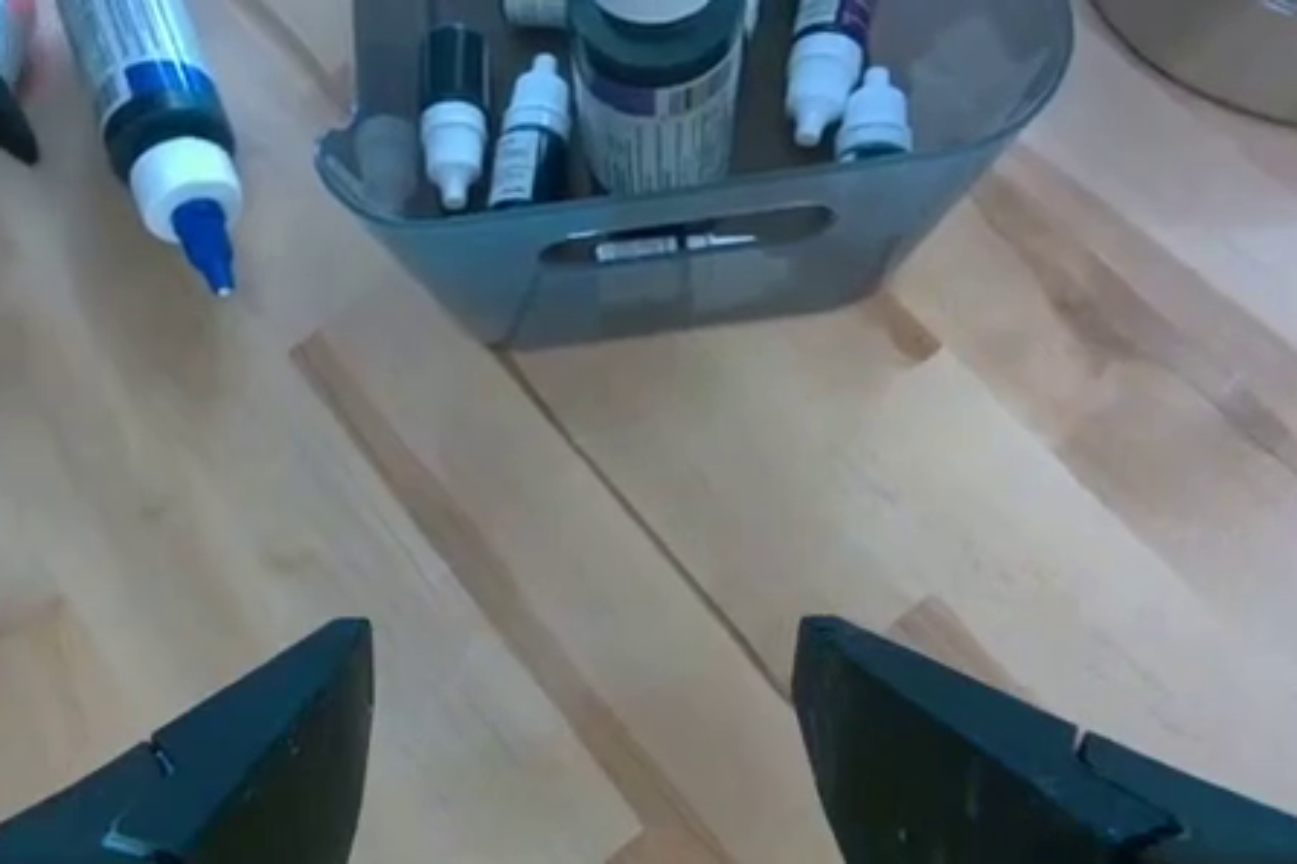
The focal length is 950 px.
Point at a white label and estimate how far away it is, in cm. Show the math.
Pixel: (658, 132)
Edges: (582, 136), (734, 108)
Size in pixels = √((734 - 582)² + (136 - 108)²) = 155 px
Actual size ≈ 3.3 cm
Depth = focal length × actual size / size in pixels = 950 × 3.3 / 155 = 20.2 cm
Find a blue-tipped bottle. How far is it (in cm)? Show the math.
Pixel: (167, 135)
Edges: (108, 154), (223, 113)
Size in pixels = √((223 - 108)² + (154 - 113)²) = 122 px
Actual size ≈ 3.3 cm
Depth = focal length × actual size / size in pixels = 950 × 3.3 / 122 = 25.7 cm
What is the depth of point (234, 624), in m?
0.248
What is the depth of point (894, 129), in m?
0.231
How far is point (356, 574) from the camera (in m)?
0.246
